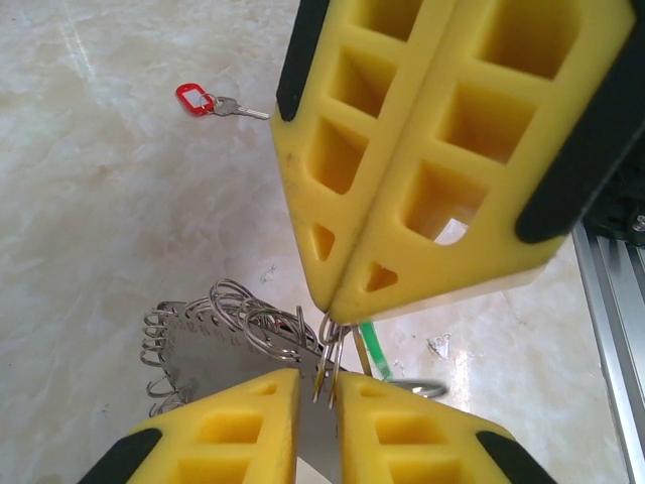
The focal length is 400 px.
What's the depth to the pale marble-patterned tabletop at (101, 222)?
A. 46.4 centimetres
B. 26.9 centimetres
B
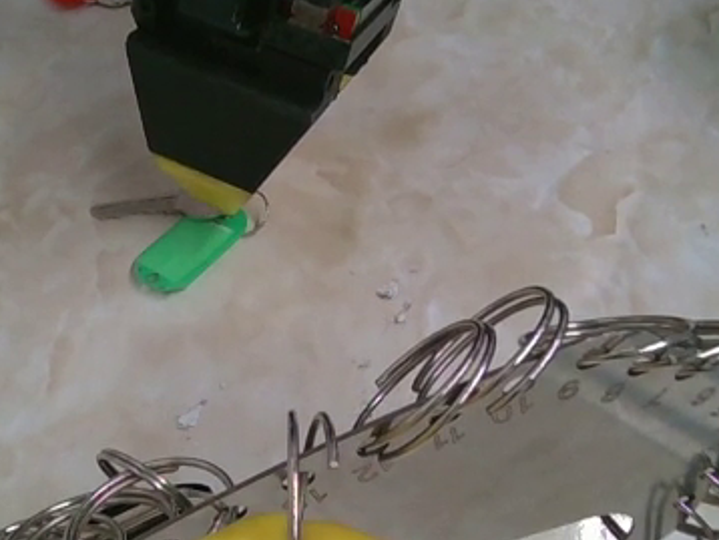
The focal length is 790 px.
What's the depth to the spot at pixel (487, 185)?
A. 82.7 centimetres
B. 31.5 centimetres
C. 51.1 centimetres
B
